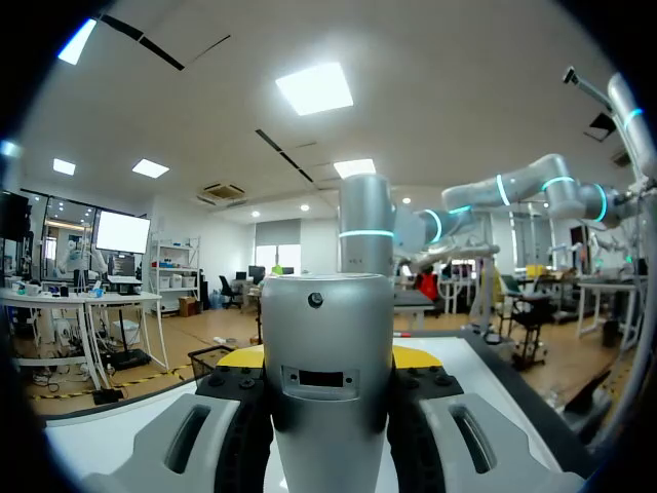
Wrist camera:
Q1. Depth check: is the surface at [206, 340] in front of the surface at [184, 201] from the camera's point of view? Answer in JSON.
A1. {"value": true}

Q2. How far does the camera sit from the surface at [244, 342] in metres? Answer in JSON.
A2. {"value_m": 2.65}

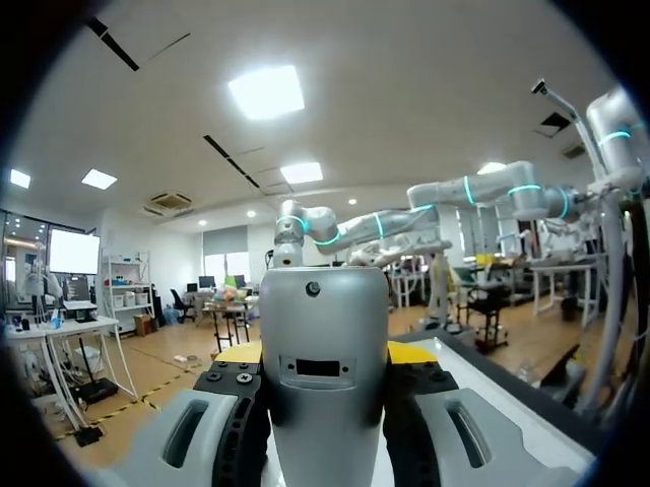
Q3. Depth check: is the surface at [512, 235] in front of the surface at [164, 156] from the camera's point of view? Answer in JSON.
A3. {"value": false}

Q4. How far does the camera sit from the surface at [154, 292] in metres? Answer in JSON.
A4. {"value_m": 3.68}

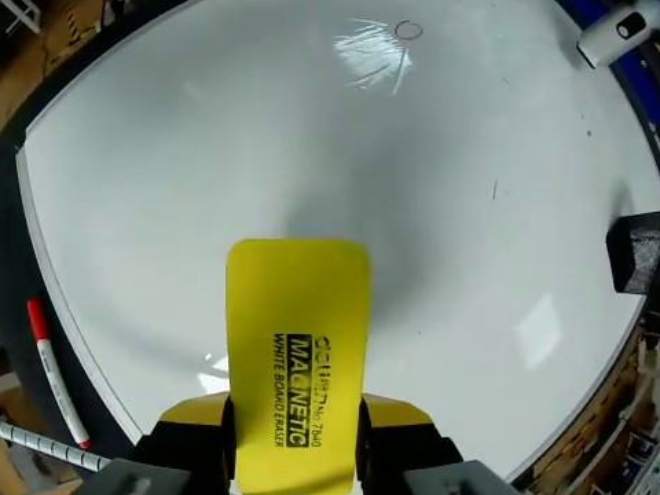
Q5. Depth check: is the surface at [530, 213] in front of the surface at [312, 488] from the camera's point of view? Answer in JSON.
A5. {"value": false}

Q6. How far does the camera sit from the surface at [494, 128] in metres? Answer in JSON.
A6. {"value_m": 0.20}

